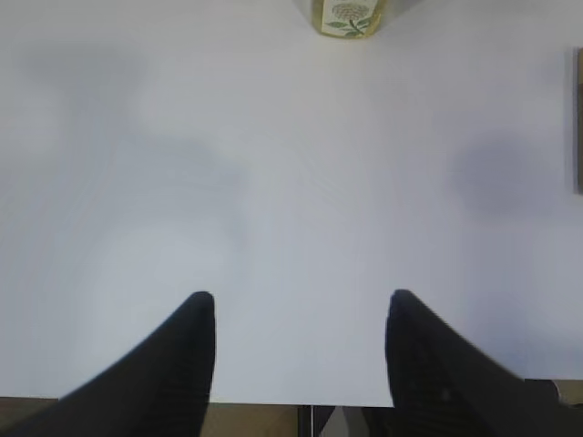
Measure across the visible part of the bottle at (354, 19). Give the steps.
Real size ~ 5.6 cm
Opposite edges: (312, 19), (380, 19)
Size in the image = 380 - 312 = 68 px
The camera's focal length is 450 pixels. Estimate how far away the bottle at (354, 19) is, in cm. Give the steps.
Depth = focal length * real size / size in the image = 450 * 5.6 / 68 = 37.1 cm
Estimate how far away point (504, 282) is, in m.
0.38
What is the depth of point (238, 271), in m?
0.38
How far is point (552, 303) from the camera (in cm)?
37.3
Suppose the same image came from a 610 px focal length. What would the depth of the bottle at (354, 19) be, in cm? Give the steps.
Depth = focal length * real size / size in the image = 610 * 5.6 / 68 = 50.2 cm
